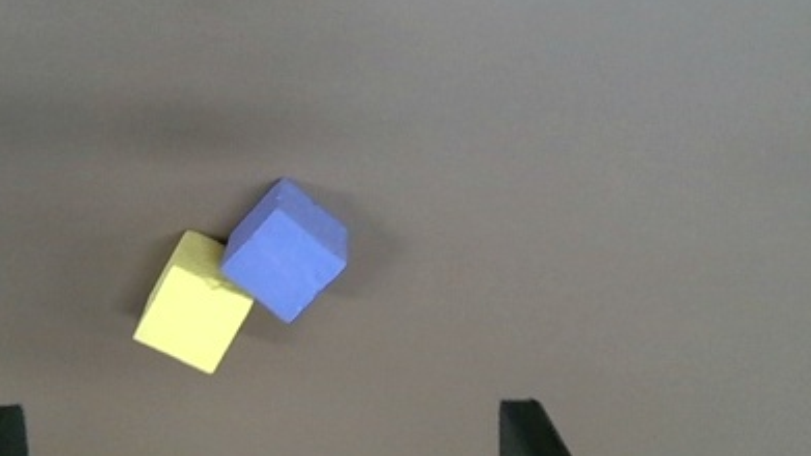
Q1. Ignoring left-right and up-down, how far ahead of the fingers along the gripper's pointing direction is the yellow block at [196, 311]? Tell me briefly.
A1. Approximately 13.9 inches.

Q2. left or right to line up w/ the yellow block at [196, 311]? Tell me briefly.
A2. Left for the yellow block at [196, 311].

Q3. Distance, please: fingertips to the purple block at [287, 249]. Tell me briefly.
A3. Looks like 13.7 inches.

